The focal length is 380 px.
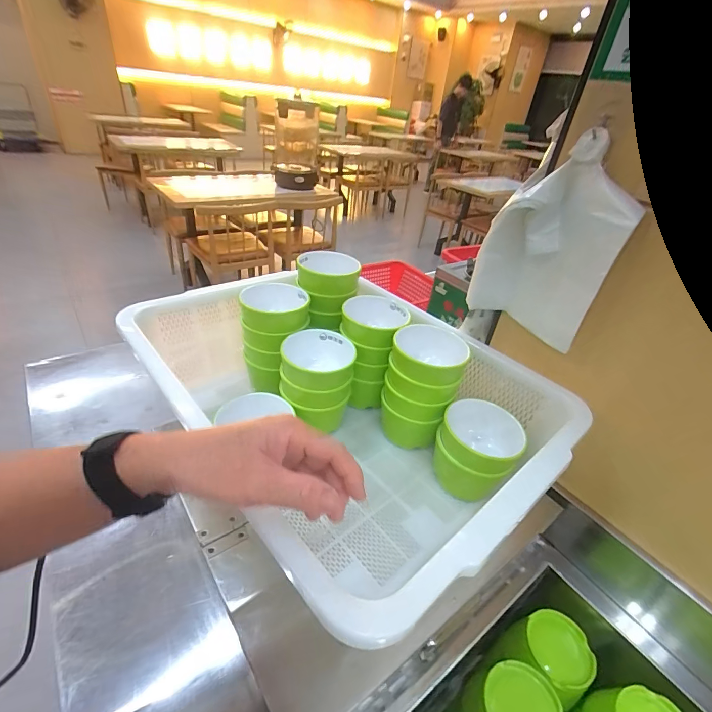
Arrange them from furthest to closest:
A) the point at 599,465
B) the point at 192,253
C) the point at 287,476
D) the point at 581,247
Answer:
1. the point at 192,253
2. the point at 599,465
3. the point at 581,247
4. the point at 287,476

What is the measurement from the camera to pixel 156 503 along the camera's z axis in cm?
27.8

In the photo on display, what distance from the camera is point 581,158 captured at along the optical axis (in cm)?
43.1

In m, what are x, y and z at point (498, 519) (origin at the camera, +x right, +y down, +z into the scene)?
(0.126, 0.144, 0.337)

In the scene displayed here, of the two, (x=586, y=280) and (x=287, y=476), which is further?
(x=586, y=280)

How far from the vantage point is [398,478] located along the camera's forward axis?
554 millimetres

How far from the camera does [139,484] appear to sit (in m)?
0.259

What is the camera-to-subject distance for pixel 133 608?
0.474 metres

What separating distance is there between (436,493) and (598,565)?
35.4 centimetres

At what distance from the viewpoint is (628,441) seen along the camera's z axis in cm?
52.4

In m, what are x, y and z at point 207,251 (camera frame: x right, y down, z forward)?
(-0.929, -0.651, 2.393)

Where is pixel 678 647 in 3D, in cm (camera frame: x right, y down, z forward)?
(47.8, 43.1, 56.8)

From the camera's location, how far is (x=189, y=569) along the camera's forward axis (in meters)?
0.516

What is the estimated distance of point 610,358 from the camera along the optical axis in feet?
1.683

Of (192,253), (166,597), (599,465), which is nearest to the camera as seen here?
(166,597)

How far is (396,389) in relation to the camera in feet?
1.853

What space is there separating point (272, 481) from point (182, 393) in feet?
1.029

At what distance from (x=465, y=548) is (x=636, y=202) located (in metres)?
0.395

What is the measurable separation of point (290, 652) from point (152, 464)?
1.081ft

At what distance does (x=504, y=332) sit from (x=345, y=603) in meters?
0.452

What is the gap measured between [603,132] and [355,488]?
452 millimetres

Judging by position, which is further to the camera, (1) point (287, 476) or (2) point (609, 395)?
(2) point (609, 395)
